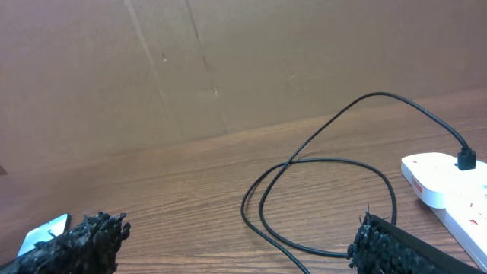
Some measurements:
> Determine whether the gripper fingers lie to the left or right of the plug in image coordinates.
Left
> Considering only straight-line distance, is the white power strip more than 40 centimetres from the gripper's fingertips?
No
> Is a 30 centimetres forward movement of the gripper going to overshoot the plug with the fingertips?
Yes
